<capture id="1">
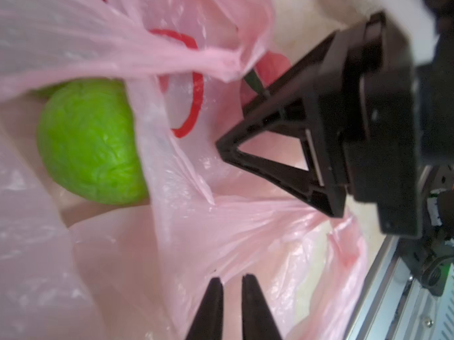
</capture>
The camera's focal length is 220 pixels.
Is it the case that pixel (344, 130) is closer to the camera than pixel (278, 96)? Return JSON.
{"value": true}
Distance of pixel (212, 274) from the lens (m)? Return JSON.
{"value_m": 0.172}
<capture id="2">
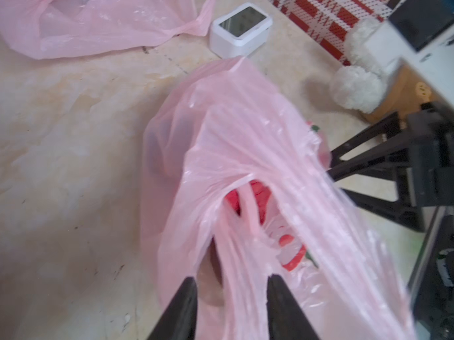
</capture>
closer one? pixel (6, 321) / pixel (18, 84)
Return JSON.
{"value": "pixel (6, 321)"}
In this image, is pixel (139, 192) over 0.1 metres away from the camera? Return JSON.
{"value": true}
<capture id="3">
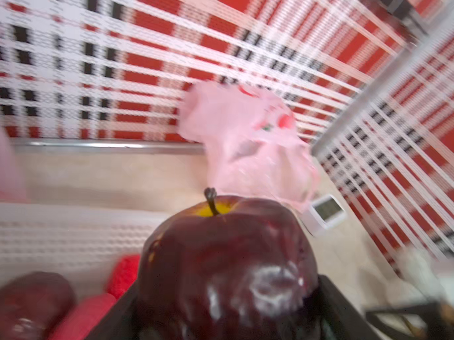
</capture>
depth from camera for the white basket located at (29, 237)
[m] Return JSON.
{"value_m": 0.273}
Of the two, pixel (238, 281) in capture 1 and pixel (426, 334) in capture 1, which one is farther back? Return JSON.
{"value": "pixel (426, 334) in capture 1"}
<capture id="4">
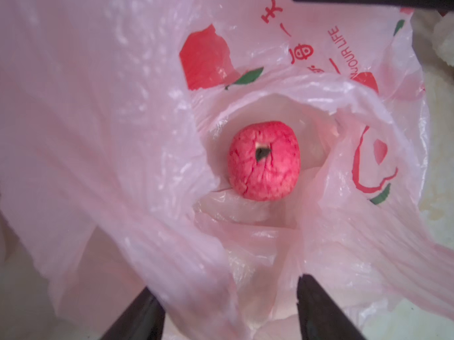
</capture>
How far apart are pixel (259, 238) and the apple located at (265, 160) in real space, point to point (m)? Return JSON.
{"value_m": 0.065}
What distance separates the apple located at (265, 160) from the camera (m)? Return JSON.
{"value_m": 0.167}
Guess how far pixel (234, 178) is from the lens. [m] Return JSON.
{"value_m": 0.177}
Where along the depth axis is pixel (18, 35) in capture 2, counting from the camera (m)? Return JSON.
{"value_m": 0.286}
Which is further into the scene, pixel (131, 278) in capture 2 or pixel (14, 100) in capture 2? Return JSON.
{"value": "pixel (14, 100) in capture 2"}
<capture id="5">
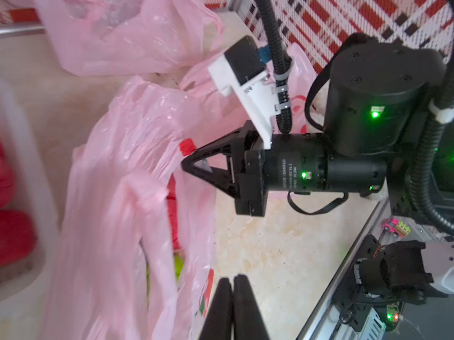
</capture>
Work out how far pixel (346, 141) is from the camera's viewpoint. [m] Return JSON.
{"value_m": 0.170}
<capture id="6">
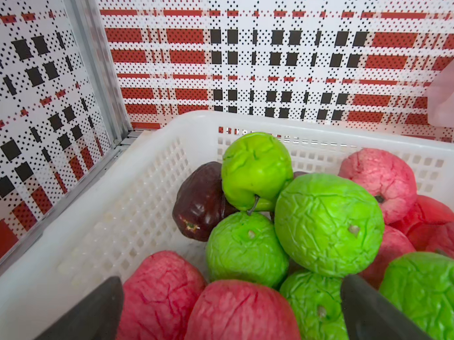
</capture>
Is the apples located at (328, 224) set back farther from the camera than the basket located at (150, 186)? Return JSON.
{"value": false}
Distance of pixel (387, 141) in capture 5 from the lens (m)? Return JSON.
{"value_m": 0.158}
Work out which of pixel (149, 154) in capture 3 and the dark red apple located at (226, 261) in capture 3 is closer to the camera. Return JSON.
{"value": "dark red apple located at (226, 261) in capture 3"}
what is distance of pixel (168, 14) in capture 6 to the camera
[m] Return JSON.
{"value_m": 0.382}
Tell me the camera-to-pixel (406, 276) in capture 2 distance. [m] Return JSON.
{"value_m": 0.328}
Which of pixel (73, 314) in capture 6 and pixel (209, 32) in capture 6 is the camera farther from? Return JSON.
{"value": "pixel (209, 32) in capture 6"}
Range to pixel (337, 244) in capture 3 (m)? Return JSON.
{"value_m": 0.616}
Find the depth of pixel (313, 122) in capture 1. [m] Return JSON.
{"value_m": 0.089}
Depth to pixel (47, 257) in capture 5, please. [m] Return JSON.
{"value_m": 0.225}
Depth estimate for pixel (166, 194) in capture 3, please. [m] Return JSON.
{"value_m": 0.466}
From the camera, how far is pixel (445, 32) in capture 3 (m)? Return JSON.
{"value_m": 0.545}
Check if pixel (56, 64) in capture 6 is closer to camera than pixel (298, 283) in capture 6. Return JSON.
{"value": false}
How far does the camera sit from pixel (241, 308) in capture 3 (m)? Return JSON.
{"value_m": 0.062}
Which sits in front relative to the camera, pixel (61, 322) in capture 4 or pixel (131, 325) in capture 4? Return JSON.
{"value": "pixel (131, 325) in capture 4"}
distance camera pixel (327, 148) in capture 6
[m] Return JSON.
{"value_m": 0.253}
